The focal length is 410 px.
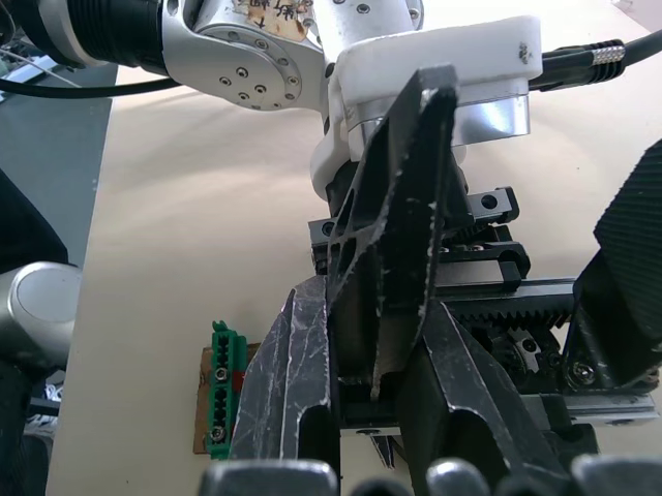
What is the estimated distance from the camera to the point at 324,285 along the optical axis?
0.088 m

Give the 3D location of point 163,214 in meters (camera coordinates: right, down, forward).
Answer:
(-0.094, -0.017, 0.220)

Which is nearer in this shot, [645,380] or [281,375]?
[281,375]

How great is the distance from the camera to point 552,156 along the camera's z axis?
221 mm

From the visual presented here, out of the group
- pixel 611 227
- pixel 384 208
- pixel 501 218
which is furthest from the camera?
pixel 501 218

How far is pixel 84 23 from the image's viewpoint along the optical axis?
18.3cm

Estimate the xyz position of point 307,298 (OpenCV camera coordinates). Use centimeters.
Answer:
(-0.6, 1.1, 8.1)

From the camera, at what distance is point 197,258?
201 mm

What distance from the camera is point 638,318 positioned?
0.076 meters

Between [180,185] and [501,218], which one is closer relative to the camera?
[501,218]

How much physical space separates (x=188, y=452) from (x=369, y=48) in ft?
0.490

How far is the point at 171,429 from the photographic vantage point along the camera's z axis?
0.509ft

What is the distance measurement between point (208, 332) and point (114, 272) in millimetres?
63

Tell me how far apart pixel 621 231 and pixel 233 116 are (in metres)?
0.239

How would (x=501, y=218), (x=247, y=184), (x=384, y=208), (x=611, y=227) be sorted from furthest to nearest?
(x=247, y=184), (x=501, y=218), (x=611, y=227), (x=384, y=208)

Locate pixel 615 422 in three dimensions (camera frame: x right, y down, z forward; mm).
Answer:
(65, 41, 94)

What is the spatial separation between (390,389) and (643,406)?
0.061 m

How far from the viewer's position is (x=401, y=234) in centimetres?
5.8

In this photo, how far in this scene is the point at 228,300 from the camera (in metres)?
0.185

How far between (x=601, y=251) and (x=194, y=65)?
183mm

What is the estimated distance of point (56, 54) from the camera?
7.75 inches

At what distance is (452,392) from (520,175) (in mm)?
183

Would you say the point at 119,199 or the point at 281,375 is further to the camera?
the point at 119,199
